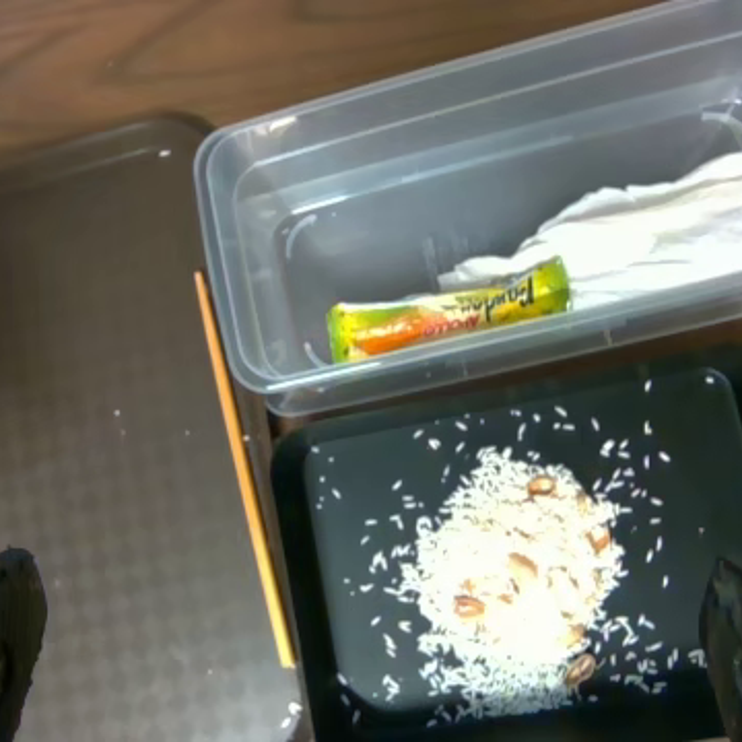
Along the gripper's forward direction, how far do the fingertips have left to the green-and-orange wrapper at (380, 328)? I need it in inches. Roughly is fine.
around 11 inches

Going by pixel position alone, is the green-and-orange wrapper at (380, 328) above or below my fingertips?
above

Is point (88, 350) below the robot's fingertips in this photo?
no

